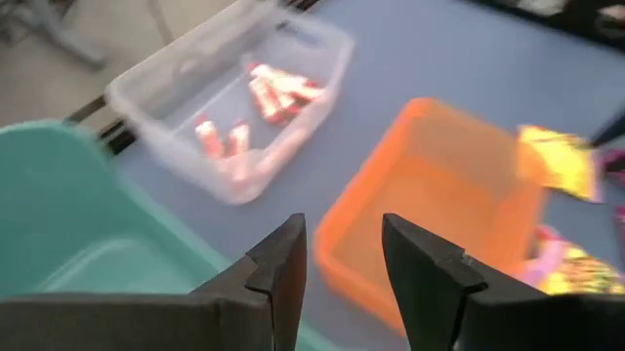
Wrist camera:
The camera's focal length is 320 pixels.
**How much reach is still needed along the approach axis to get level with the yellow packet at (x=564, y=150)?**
About 23 cm.

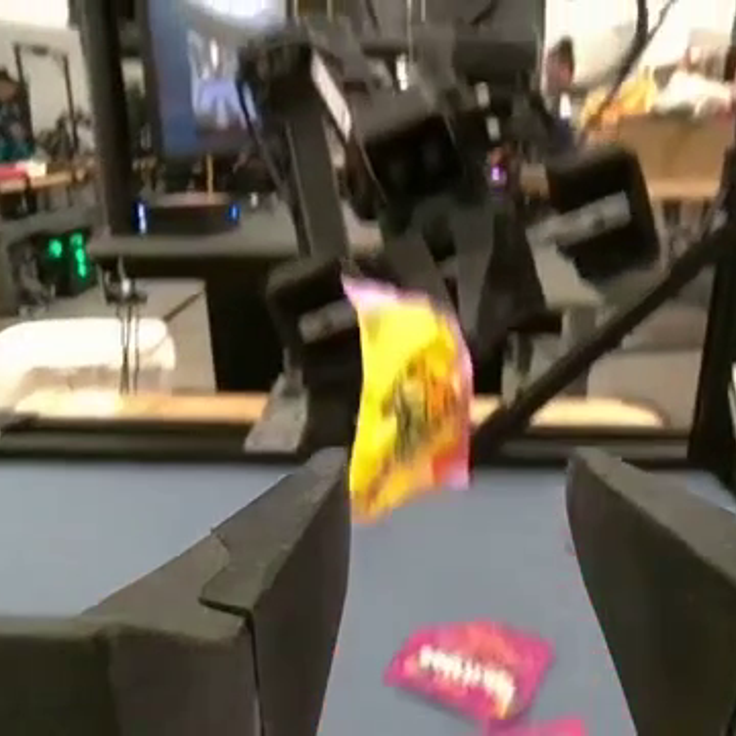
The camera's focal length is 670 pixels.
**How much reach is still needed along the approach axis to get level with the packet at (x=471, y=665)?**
About 21 cm.

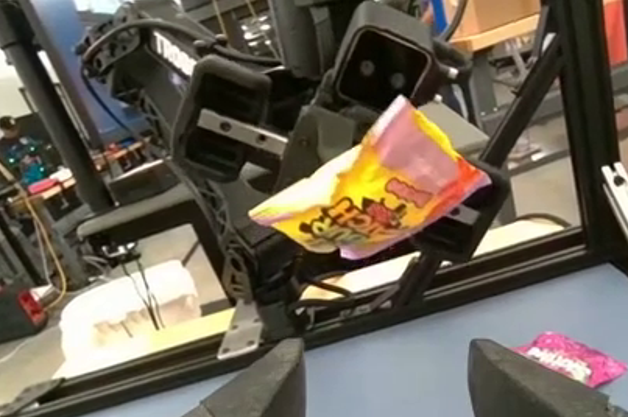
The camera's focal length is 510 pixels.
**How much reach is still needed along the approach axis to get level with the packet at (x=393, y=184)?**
About 8 cm.

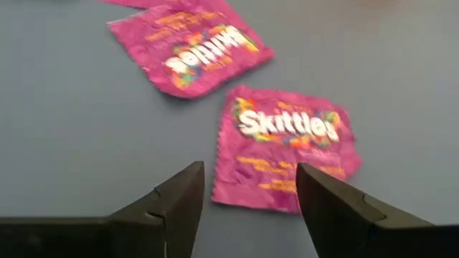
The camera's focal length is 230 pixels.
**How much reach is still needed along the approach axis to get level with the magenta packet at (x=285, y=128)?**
About 3 cm.

